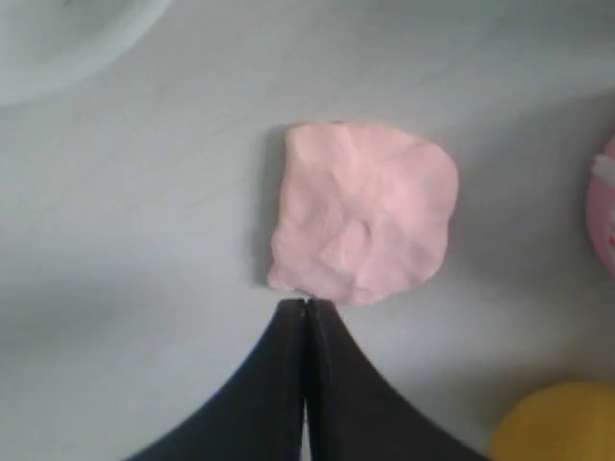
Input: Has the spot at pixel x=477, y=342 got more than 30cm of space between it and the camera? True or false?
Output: false
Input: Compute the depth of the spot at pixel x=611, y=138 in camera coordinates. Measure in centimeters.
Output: about 13.5cm
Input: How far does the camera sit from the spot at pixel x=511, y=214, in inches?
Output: about 5.9in
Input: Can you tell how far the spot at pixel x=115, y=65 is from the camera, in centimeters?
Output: about 14.4cm
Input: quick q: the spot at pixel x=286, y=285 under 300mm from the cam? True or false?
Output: true
